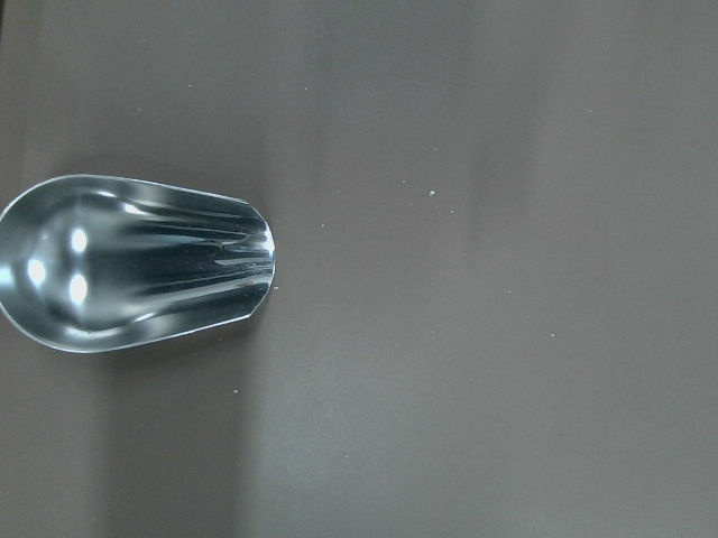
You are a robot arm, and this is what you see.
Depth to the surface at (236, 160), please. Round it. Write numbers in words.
thirty-two centimetres
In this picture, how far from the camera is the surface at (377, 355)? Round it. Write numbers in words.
thirty-three centimetres
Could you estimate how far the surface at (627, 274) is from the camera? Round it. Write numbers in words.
thirty-three centimetres
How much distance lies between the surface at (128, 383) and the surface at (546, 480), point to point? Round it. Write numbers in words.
twenty-eight centimetres
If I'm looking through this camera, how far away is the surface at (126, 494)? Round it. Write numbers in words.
thirty-three centimetres
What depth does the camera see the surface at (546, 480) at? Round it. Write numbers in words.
thirty-four centimetres
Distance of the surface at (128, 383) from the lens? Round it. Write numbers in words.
thirty-three centimetres
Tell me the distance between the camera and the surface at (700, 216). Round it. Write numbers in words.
thirty-three centimetres
